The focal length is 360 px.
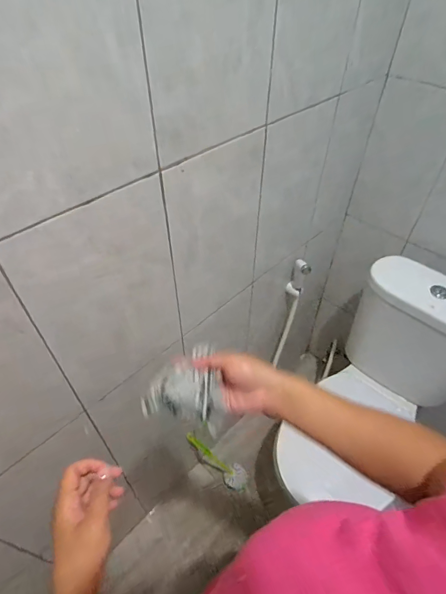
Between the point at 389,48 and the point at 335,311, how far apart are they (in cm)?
90.8

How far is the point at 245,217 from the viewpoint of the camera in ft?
2.545

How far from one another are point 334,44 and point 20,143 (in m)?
0.618

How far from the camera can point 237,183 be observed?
2.279ft

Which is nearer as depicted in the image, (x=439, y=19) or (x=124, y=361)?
(x=124, y=361)

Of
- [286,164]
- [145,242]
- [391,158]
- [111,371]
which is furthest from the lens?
[391,158]

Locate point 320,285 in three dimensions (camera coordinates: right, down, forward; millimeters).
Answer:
(406, -49, 1478)

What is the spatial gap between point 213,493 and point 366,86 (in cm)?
136.8

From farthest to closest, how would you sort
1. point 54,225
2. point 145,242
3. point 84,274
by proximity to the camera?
1. point 145,242
2. point 84,274
3. point 54,225

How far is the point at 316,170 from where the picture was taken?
89.2 cm

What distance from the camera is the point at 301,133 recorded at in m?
0.754

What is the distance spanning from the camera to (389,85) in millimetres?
930

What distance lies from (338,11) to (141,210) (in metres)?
0.529

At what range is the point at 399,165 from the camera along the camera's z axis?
1013mm

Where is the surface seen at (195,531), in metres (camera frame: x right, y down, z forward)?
(-0.096, 0.804, 1.209)

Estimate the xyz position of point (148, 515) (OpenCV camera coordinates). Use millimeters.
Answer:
(-250, 733, 1181)

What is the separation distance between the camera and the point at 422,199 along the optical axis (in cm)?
100.8

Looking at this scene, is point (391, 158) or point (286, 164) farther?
point (391, 158)

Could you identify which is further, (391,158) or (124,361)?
(391,158)

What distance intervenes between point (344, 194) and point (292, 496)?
36.33 inches

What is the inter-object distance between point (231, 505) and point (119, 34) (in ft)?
4.405

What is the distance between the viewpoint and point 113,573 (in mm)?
1086

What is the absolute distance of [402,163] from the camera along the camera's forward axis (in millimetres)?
1005
